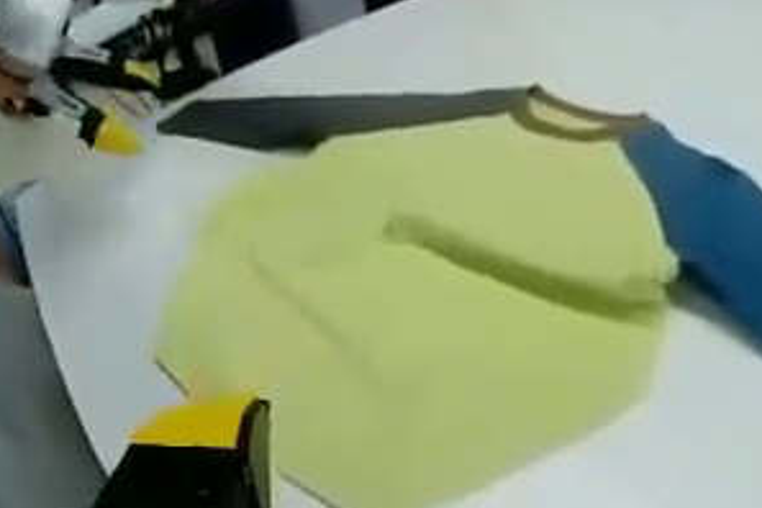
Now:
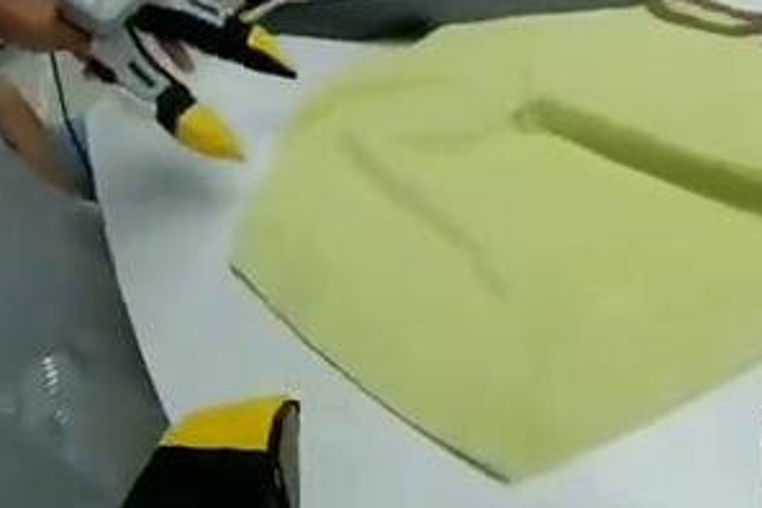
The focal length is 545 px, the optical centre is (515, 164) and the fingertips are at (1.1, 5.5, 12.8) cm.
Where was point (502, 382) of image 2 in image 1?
[371, 454]
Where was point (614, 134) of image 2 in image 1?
[467, 247]
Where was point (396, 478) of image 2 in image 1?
out of view
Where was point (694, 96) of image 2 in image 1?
[541, 205]
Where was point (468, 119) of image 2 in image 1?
[347, 233]
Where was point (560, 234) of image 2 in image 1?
[418, 335]
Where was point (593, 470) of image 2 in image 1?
out of view
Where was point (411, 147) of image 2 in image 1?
[299, 258]
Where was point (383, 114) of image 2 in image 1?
[277, 227]
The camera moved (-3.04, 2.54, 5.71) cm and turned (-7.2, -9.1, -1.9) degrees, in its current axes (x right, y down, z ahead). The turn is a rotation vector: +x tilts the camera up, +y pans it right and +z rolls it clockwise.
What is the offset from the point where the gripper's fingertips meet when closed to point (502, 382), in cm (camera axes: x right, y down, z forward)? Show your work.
Same point in image 1: (371, 454)
Lens distortion: too large to triangulate
Depth by eye: about 19.8 cm
Right of the camera: about -0.5 cm
Down from the camera: about 8.4 cm
From the fingertips = (right, down, depth) - fingertips = (-0.5, 8.4, 19.8) - (1.1, 5.5, 12.8) = (-1.6, 2.9, 7.0) cm
If I closed now, would that point be between the fingertips? no
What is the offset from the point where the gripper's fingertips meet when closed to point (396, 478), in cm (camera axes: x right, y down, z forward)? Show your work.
Same point in image 1: out of view, so can't triangulate
Depth by eye: about 17.1 cm
Right of the camera: about -4.3 cm
Down from the camera: about 11.4 cm
From the fingertips = (right, down, depth) - fingertips = (-4.3, 11.4, 17.1) - (1.1, 5.5, 12.8) = (-5.4, 5.9, 4.3) cm
If I closed now, would that point be between the fingertips? no
